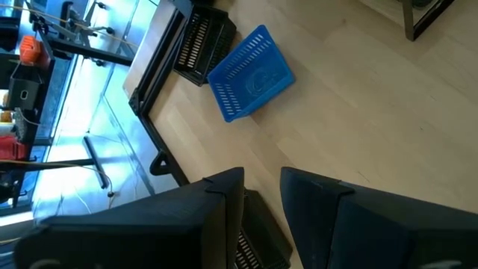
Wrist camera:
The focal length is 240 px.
Prompt: The bright blue basket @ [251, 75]: nearer than 10 inches to the end effector's fingertips? Yes or no?
Response: No.

